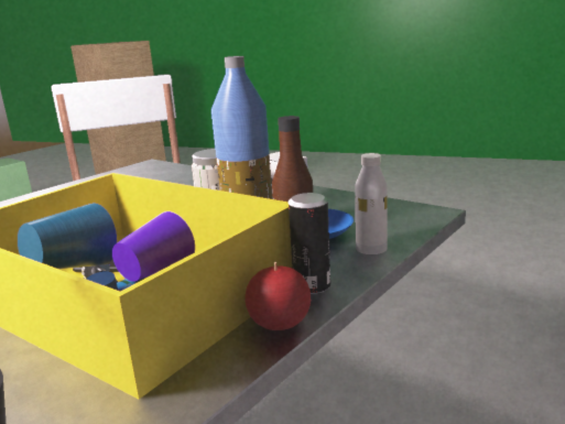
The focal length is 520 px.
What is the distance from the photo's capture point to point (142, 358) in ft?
1.757

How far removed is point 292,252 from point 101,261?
26.2 cm

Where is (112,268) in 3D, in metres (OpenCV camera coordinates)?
(-0.265, 0.088, 0.819)

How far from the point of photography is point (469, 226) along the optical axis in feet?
8.570

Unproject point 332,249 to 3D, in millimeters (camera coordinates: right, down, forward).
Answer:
(82, 62, 864)

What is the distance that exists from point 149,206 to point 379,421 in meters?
0.886

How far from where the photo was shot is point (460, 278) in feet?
6.908

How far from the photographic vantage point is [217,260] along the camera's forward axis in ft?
1.996

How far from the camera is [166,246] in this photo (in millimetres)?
689

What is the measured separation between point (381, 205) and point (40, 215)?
543 mm

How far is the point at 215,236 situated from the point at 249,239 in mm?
193

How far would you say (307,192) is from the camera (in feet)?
2.450

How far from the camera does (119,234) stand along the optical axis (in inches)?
38.37

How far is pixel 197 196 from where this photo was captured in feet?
2.718

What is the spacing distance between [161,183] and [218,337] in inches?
13.19

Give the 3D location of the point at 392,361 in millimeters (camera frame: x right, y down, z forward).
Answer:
(343, 466, 1620)

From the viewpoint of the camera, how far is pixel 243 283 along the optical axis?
65.6cm

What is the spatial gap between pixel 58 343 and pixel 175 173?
2.705 ft
